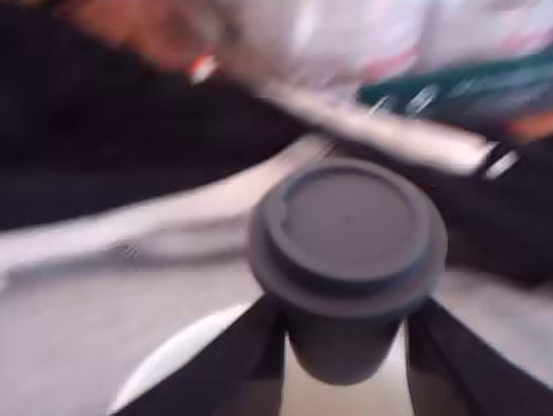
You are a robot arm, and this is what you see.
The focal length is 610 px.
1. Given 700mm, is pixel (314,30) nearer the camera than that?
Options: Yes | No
Yes
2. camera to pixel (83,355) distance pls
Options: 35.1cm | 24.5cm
24.5cm
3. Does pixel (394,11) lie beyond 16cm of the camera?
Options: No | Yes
Yes
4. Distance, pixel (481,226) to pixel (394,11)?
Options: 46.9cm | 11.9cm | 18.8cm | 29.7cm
11.9cm
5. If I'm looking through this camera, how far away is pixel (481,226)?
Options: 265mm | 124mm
265mm
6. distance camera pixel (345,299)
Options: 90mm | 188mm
90mm
